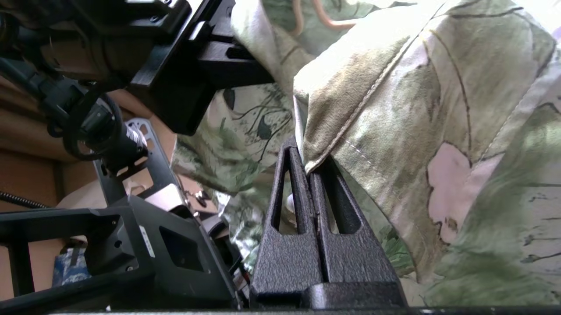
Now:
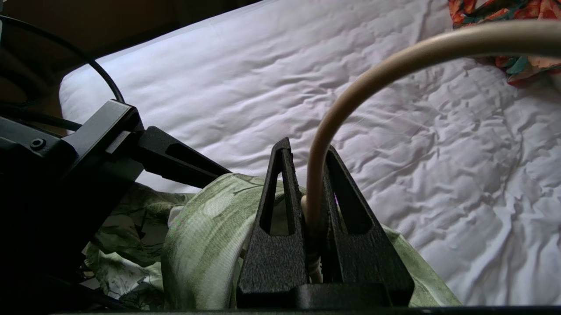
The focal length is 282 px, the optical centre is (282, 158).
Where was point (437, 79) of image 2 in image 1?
out of view
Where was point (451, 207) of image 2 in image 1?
out of view
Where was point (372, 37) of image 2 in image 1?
out of view
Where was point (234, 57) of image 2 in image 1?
out of view
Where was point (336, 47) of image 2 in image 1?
out of view
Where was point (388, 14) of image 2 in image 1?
out of view
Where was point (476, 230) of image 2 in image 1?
out of view
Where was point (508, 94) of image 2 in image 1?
out of view
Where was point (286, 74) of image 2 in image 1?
out of view
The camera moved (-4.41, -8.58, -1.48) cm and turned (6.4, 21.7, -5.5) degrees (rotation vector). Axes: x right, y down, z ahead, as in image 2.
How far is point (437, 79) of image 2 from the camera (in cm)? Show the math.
Same point in image 1: out of view, so can't triangulate
Depth by eye ~ 67.5 cm
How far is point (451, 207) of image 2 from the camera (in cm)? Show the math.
Same point in image 1: out of view, so can't triangulate
Depth by eye ~ 53.8 cm
